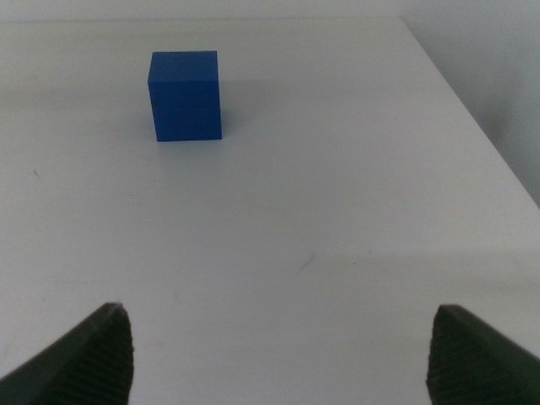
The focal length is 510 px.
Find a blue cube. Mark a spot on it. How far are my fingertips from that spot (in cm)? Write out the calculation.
Where the fingertips would meet: at (280, 342), depth ≈ 11.9 cm
Blue cube: at (182, 71), depth ≈ 37.8 cm
Forward = object depth − fingertip depth = 37.8 − 11.9 = 25.9 cm
Right of the fingertips ≈ -5.7 cm
Down from the fingertips ≈ -13.1 cm
Straight-line distance = √(forward² + right² + down²) = √(25.9² + (-5.7)² + (-13.1)²) = 29.6 cm
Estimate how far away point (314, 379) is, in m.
0.234
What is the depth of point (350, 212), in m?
0.328
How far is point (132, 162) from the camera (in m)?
0.373
